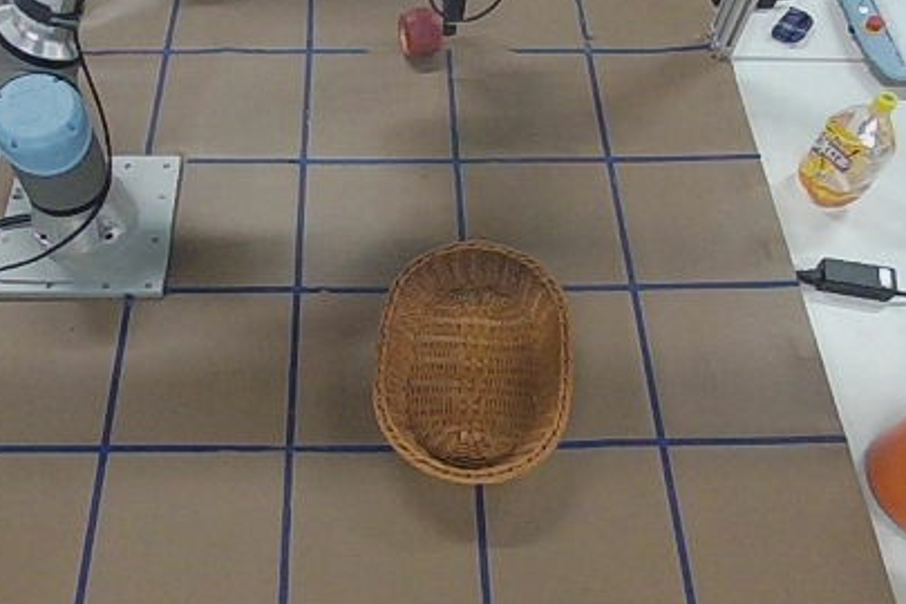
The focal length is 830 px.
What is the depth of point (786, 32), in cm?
151.6
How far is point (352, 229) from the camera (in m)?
1.234
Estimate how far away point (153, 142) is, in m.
1.318
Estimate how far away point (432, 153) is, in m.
1.304
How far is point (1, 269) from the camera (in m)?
1.182
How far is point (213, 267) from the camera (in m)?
1.202
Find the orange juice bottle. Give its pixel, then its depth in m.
(851, 146), 1.244 m
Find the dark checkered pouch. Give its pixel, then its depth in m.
(793, 25), 1.519 m
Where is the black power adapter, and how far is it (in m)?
(875, 282), 1.254 m
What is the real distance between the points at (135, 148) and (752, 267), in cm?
95.4
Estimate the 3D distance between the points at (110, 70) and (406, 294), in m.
0.682
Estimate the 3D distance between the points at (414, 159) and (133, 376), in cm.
54.3
